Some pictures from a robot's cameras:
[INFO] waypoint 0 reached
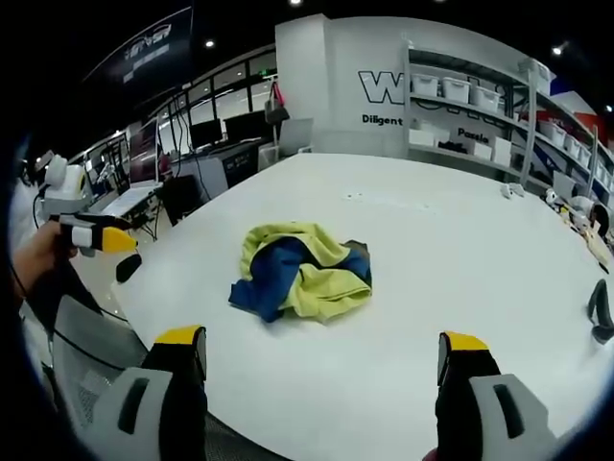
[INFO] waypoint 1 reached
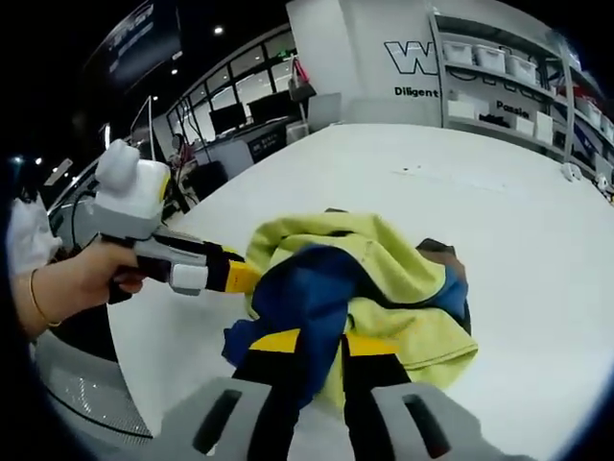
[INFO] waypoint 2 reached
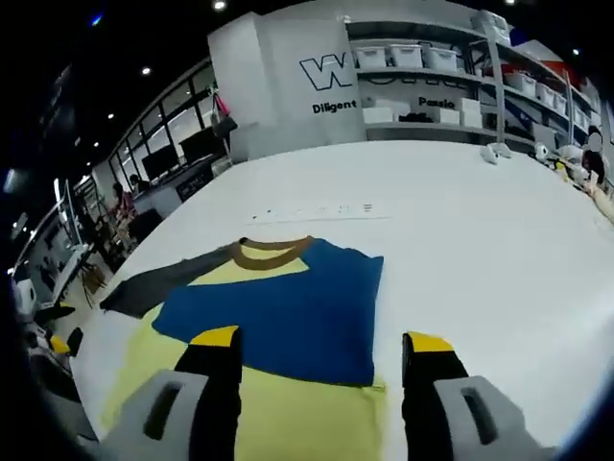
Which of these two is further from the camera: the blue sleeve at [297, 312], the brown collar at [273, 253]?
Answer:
the brown collar
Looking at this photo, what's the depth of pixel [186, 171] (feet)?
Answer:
approximately 5.8 feet
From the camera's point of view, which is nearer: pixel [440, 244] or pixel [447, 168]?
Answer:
pixel [440, 244]
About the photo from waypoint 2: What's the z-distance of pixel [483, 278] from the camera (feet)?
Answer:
approximately 0.6 feet
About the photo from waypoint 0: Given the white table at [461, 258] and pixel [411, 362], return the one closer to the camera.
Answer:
pixel [411, 362]
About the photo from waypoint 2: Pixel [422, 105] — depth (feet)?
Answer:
approximately 5.8 feet
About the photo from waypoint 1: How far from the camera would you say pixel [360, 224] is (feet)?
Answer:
approximately 0.6 feet
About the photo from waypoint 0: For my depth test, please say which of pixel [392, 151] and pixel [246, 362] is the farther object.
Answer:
pixel [392, 151]
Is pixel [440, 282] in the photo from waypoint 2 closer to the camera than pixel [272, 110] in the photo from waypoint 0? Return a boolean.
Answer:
true
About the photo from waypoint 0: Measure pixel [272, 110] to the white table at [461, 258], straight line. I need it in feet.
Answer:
approximately 8.8 feet
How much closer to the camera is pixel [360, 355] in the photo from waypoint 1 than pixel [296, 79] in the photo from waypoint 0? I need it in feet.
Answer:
6.3 feet
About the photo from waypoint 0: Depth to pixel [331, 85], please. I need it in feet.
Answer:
approximately 6.6 feet
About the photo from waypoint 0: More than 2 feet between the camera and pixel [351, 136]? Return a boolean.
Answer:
true
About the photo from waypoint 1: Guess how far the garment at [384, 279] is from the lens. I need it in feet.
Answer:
approximately 0.5 feet
